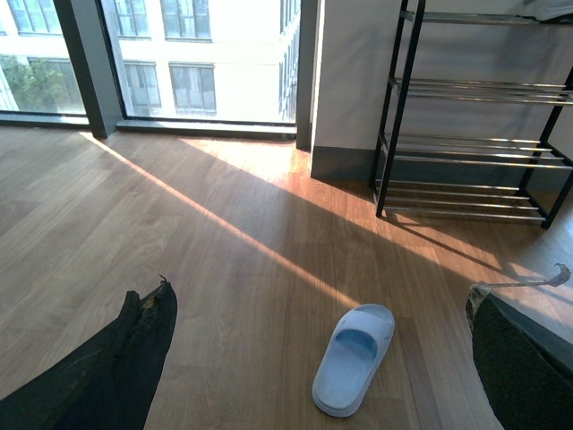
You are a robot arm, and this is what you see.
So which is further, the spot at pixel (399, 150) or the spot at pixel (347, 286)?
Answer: The spot at pixel (399, 150)
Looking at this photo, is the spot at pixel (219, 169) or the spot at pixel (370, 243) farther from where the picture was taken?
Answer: The spot at pixel (219, 169)
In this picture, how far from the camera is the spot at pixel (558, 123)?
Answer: 1147 millimeters
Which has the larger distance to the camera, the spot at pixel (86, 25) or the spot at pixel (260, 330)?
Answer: The spot at pixel (86, 25)
